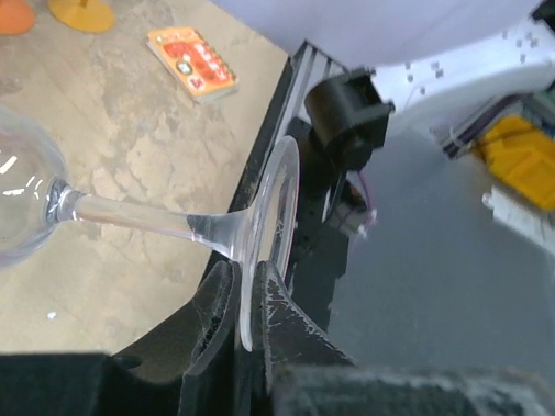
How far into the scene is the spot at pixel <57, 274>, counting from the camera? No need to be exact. Roughly 15 in.
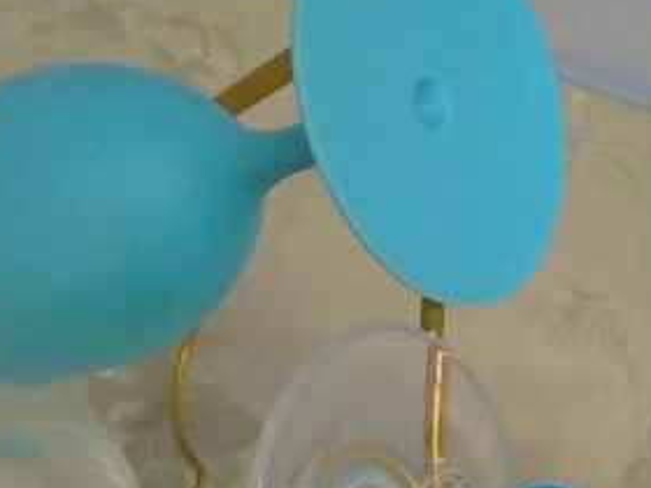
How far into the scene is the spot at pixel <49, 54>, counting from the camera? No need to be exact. Roughly 21 in.
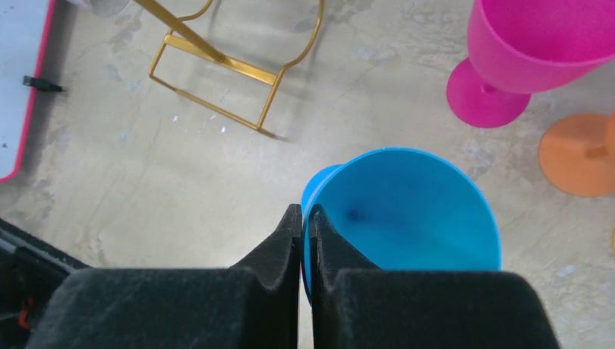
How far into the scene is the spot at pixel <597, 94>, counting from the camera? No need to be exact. Roughly 11 in.
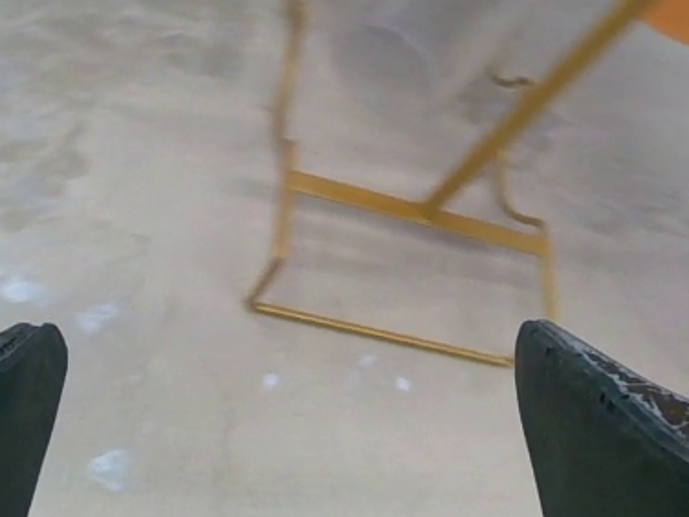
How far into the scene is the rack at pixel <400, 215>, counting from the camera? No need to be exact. Roughly 16 in.
